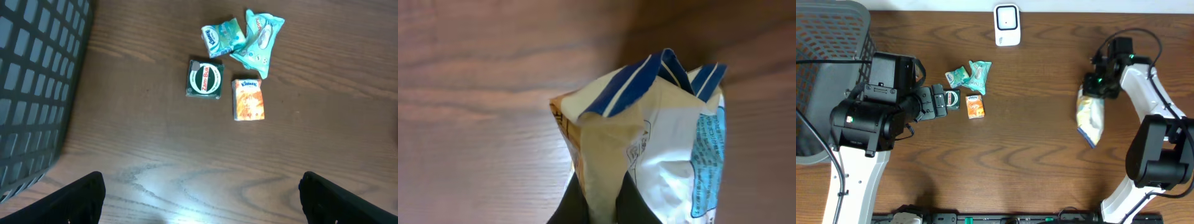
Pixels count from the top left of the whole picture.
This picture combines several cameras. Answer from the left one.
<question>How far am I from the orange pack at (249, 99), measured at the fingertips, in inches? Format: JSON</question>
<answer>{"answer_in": 11.1}</answer>
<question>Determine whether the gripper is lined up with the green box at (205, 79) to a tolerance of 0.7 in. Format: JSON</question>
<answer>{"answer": false}</answer>
